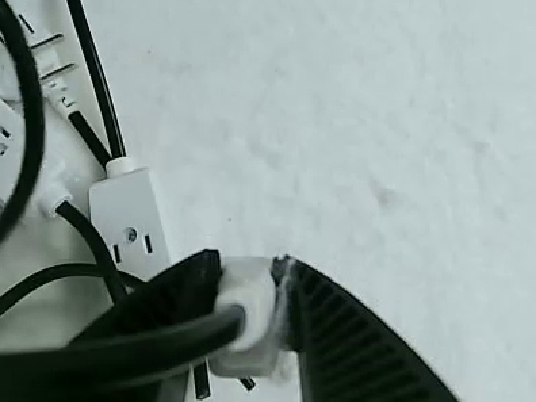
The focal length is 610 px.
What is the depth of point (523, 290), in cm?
23.1
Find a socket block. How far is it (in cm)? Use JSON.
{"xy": [130, 225], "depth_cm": 22.0}
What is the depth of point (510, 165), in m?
0.250
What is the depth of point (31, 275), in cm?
23.5
